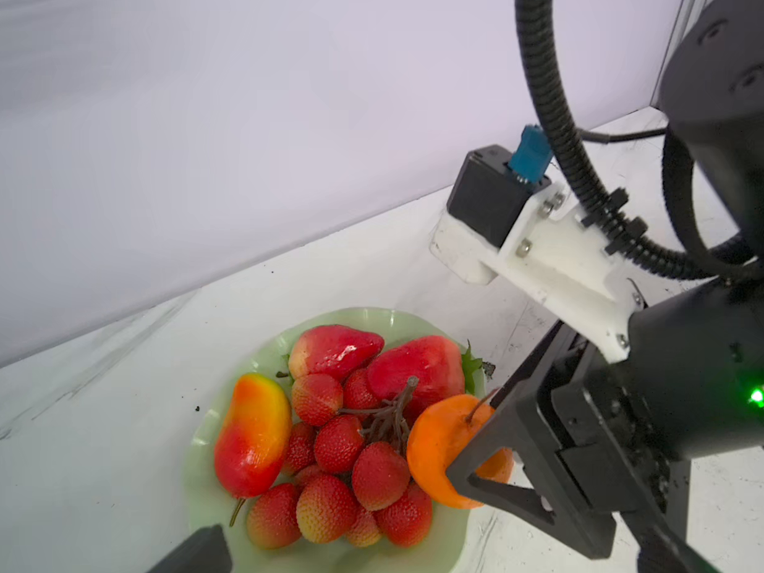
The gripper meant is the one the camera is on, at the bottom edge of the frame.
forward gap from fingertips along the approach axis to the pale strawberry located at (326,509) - 12.7 cm
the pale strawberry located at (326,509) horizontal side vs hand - left
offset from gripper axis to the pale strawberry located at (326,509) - left 7.0 cm, down 13.6 cm
